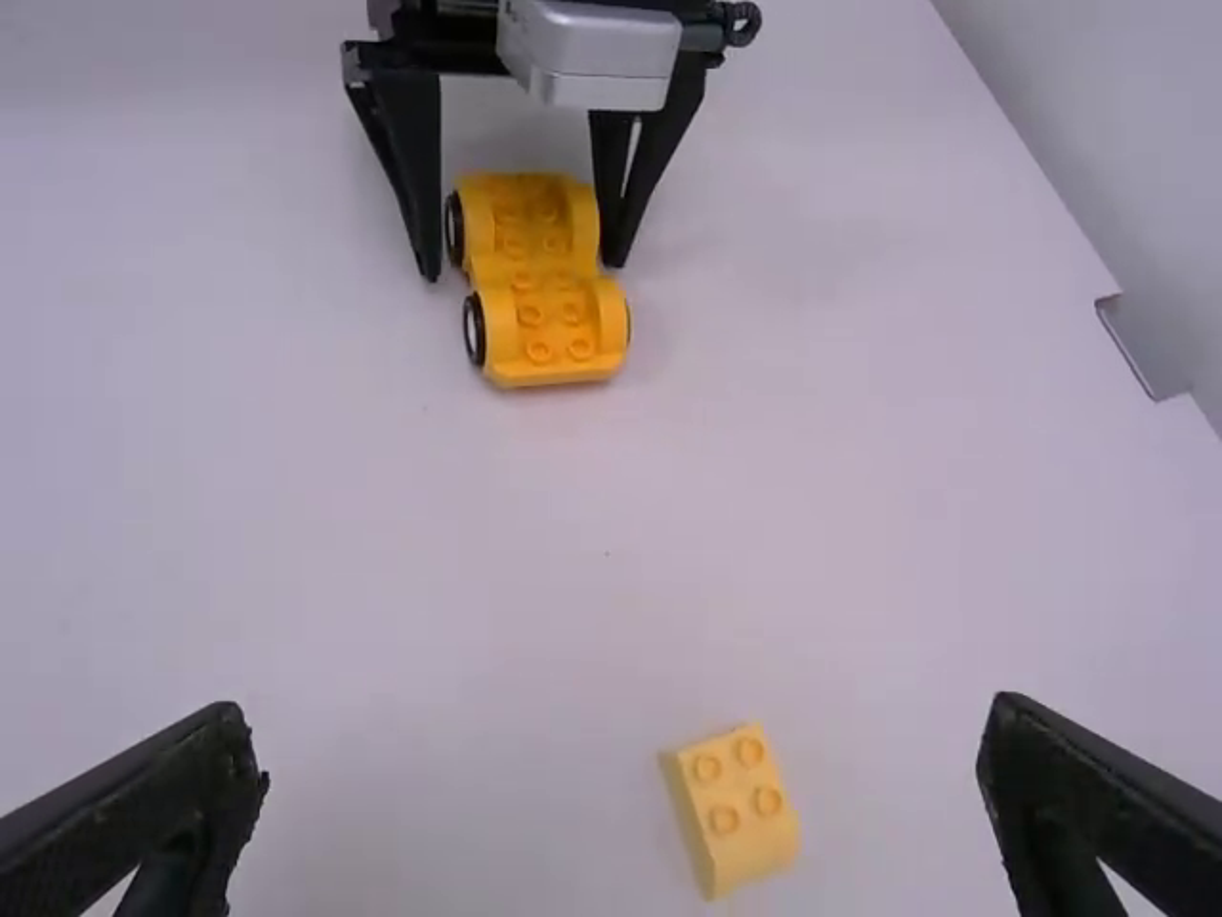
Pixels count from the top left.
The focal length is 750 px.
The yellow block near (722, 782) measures 34 mm across.
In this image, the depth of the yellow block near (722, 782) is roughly 236 mm.
